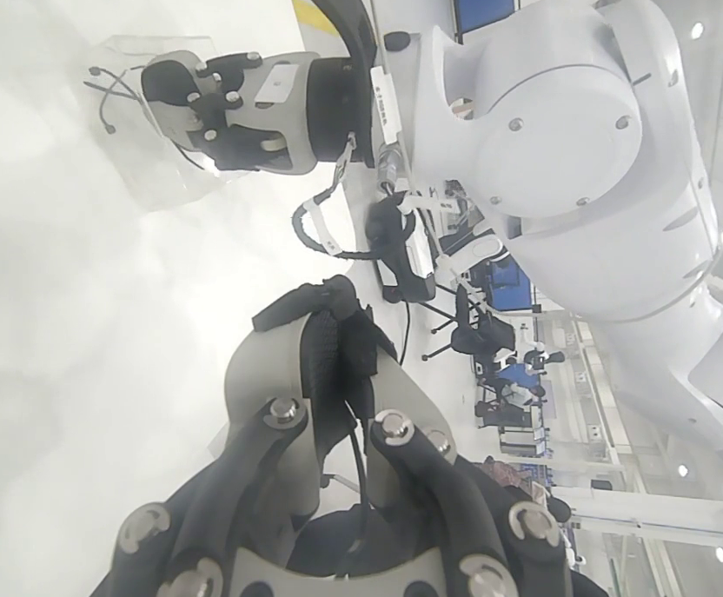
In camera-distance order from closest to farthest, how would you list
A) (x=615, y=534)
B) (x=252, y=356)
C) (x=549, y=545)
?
(x=549, y=545) < (x=252, y=356) < (x=615, y=534)

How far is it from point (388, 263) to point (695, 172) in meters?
2.150

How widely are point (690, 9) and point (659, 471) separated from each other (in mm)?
5746

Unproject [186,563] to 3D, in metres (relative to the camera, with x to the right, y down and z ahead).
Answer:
(-0.029, 0.044, 0.059)

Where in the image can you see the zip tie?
(104, 100)

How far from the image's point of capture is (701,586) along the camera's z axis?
3.874 m

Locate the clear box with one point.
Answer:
(161, 174)

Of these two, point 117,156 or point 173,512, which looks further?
point 117,156

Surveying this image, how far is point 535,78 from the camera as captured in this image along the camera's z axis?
18.7 centimetres

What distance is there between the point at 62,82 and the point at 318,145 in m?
0.152

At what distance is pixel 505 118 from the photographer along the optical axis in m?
0.193

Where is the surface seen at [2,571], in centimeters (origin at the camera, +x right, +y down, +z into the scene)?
(-17.1, 13.0, 16.8)

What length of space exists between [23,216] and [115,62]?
12.9 centimetres

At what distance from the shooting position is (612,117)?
7.21 inches

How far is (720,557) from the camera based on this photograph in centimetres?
394.0

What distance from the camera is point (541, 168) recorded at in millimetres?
205

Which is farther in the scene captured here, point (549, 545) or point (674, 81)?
point (674, 81)

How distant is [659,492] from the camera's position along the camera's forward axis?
436.0 centimetres

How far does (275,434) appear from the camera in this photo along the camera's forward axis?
0.085m
